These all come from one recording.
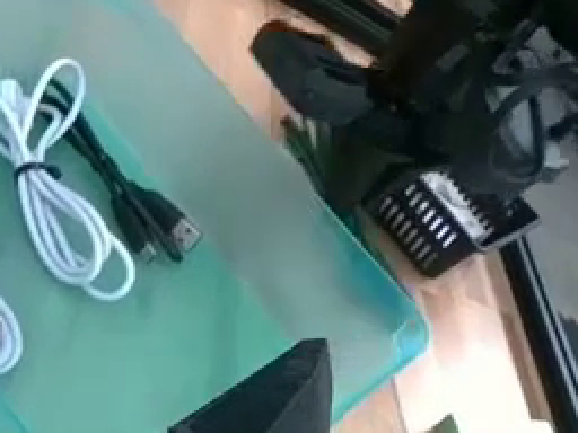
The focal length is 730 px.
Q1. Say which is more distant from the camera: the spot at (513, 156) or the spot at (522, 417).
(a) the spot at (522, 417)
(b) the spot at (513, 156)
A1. a

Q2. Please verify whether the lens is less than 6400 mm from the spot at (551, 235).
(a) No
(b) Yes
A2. b

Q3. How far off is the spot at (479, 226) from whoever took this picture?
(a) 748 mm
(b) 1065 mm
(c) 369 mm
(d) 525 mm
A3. d

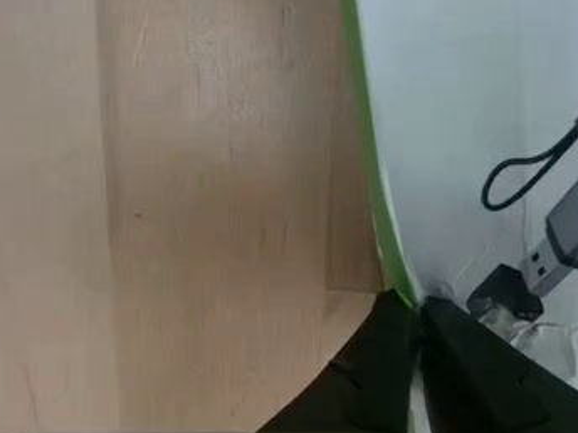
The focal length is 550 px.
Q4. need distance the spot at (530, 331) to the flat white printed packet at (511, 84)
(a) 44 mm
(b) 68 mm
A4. a

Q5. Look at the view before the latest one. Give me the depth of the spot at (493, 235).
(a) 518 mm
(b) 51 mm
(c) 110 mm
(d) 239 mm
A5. a

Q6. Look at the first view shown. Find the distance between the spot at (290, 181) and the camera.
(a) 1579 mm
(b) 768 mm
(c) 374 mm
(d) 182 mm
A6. c

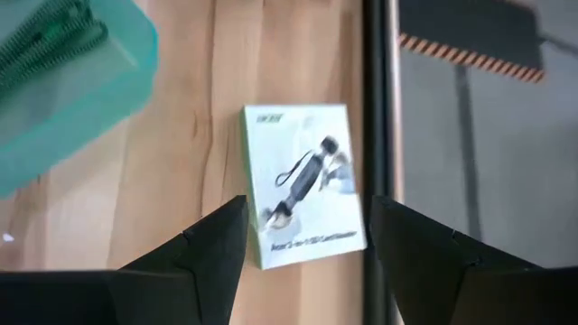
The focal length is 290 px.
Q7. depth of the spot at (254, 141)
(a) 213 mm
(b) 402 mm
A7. a

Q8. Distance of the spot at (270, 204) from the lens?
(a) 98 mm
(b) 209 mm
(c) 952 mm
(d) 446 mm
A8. b

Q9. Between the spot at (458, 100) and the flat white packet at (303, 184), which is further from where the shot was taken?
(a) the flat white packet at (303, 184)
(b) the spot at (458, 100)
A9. b

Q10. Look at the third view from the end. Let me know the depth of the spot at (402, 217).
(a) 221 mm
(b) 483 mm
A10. b

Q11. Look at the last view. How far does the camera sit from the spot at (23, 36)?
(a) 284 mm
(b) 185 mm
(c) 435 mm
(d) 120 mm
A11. b

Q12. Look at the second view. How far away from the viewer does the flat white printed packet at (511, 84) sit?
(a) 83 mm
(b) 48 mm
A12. a

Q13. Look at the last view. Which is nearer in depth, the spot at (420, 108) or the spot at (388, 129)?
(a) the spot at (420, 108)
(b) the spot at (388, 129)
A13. b

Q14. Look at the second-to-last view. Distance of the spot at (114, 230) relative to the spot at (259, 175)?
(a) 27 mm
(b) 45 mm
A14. a

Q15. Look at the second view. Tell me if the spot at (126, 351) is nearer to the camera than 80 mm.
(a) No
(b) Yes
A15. a

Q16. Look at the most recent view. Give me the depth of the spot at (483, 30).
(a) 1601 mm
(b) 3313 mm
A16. a

